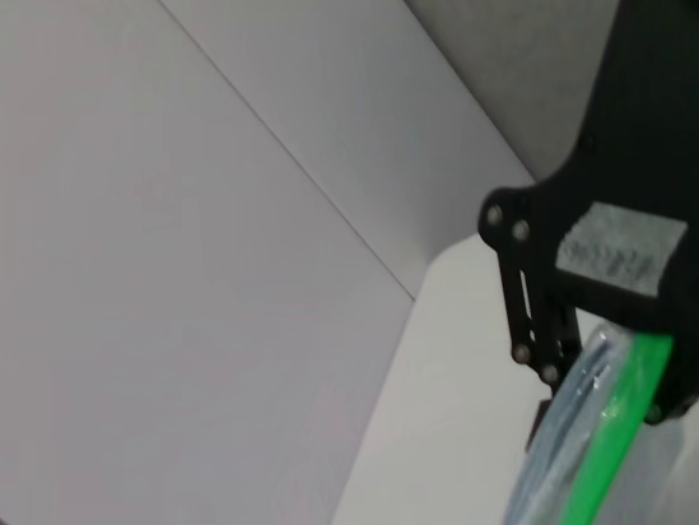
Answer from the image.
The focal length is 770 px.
Question: How far would I have to move to get from point (620, 261) to point (183, 292) in a straight line, in m? Format: JSON
Answer: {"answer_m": 0.400}

Question: Estimate depth: the zipper located at (600, 463). Report lengths in m. Format: JSON
Answer: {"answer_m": 0.136}

Question: Taking depth into account, what's the distance between point (282, 107) and the zipper located at (600, 463), in m? Format: JSON
Answer: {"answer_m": 0.556}

